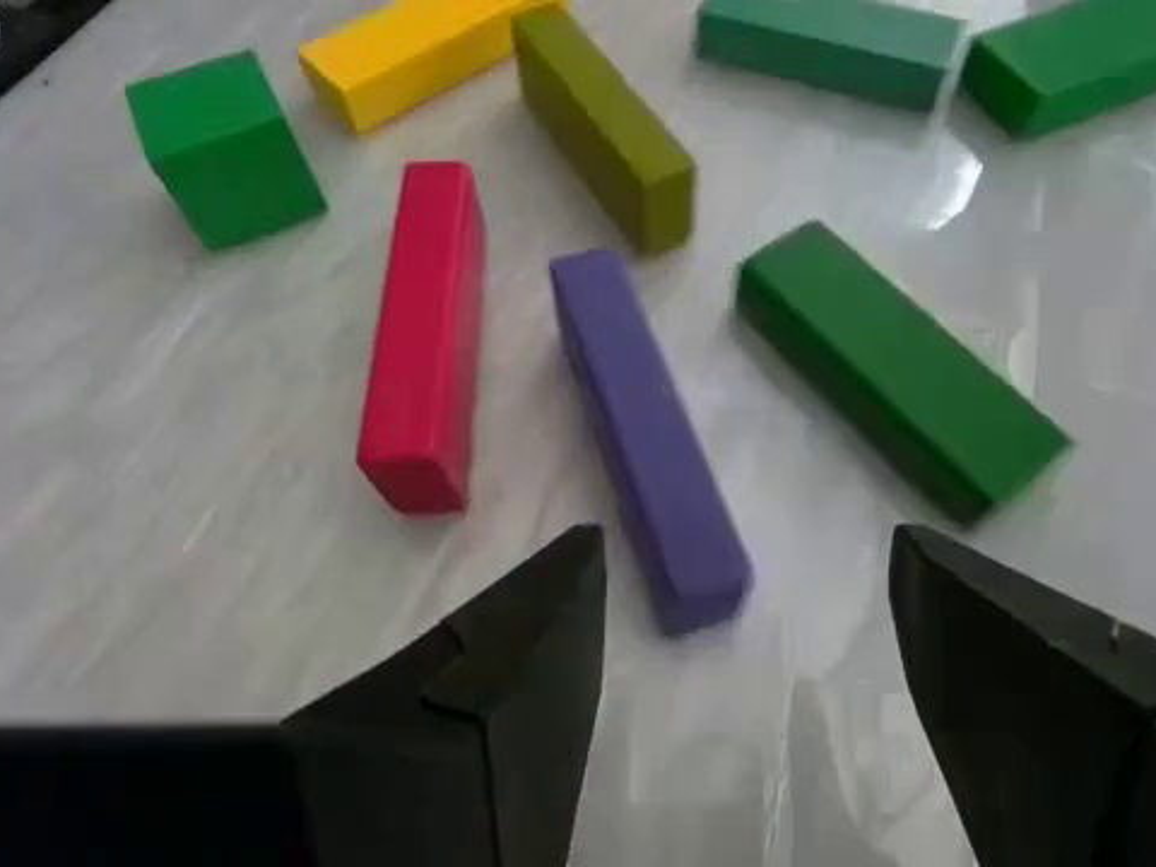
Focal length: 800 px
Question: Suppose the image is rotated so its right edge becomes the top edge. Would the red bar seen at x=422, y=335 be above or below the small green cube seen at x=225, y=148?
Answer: above

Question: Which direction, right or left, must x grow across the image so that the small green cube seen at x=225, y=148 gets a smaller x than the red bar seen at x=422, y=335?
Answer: right

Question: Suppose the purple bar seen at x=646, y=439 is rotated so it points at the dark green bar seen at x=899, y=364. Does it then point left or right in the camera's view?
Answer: right

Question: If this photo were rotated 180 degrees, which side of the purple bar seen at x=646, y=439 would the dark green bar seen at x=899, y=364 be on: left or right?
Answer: left

